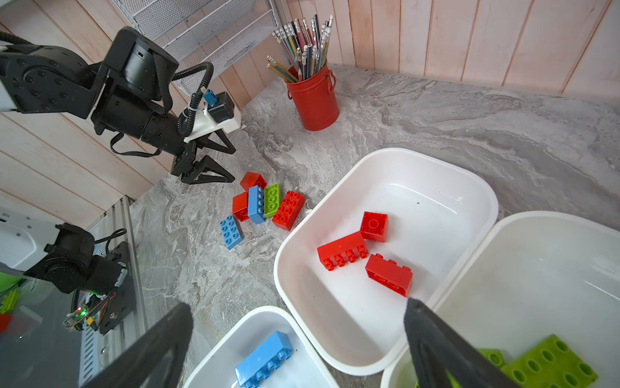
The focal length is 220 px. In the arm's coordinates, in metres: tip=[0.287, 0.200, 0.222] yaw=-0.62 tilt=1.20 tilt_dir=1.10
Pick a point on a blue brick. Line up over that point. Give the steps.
Blue brick: pixel (265, 359)
Spot straight below the gripper: (360, 355)
Error right in the picture ≈ -0.106 m
Error up in the picture ≈ 0.000 m
Picture right, in the arm's axes = (cos(yaw), sin(yaw)) = (cos(-0.62), sin(-0.62)) = (0.814, -0.581)
Picture up, in the arm's axes = (-sin(yaw), cos(yaw)) = (0.581, 0.814)
Move = error right · picture right + error up · picture up = -0.106 · (0.814, -0.581) + 0.000 · (0.581, 0.814) = (-0.086, 0.062) m
Goal = tip + move = (0.287, 0.200) + (-0.086, 0.062) = (0.201, 0.262) m
Distance to move = √((-0.086)² + 0.062²) = 0.106 m
Lined up before moving (within 0.02 m)? 0.106 ≥ 0.02, so no
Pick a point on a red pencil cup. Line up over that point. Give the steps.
Red pencil cup: pixel (311, 93)
Spot straight below the gripper: (360, 355)
Error right in the picture ≈ -0.006 m
Error up in the picture ≈ 0.400 m
Picture right, in the arm's axes = (cos(yaw), sin(yaw)) = (cos(-0.62), sin(-0.62)) = (0.814, -0.581)
Picture up, in the arm's axes = (-sin(yaw), cos(yaw)) = (0.581, 0.814)
Move = error right · picture right + error up · picture up = -0.006 · (0.814, -0.581) + 0.400 · (0.581, 0.814) = (0.228, 0.329) m
Goal = tip + move = (0.287, 0.200) + (0.228, 0.329) = (0.515, 0.529) m
Distance to move = √(0.228² + 0.329²) = 0.400 m
Lined up before moving (within 0.02 m)? 0.400 ≥ 0.02, so no
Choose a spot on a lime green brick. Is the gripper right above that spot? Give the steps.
Lime green brick: pixel (272, 191)
Spot straight below the gripper: (360, 355)
Error right in the picture ≈ -0.123 m
Error up in the picture ≈ 0.256 m
Picture right, in the arm's axes = (cos(yaw), sin(yaw)) = (cos(-0.62), sin(-0.62)) = (0.814, -0.581)
Picture up, in the arm's axes = (-sin(yaw), cos(yaw)) = (0.581, 0.814)
Move = error right · picture right + error up · picture up = -0.123 · (0.814, -0.581) + 0.256 · (0.581, 0.814) = (0.049, 0.280) m
Goal = tip + move = (0.287, 0.200) + (0.049, 0.280) = (0.336, 0.480) m
Distance to move = √(0.049² + 0.280²) = 0.284 m
Lined up (within 0.02 m)? 0.284 ≥ 0.02, so no
